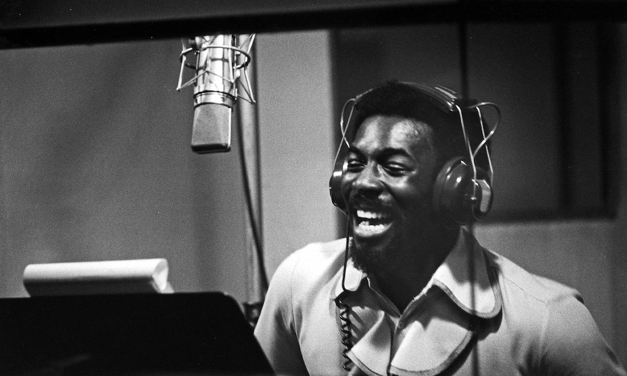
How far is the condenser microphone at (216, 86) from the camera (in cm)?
223.9
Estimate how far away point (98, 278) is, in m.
2.281
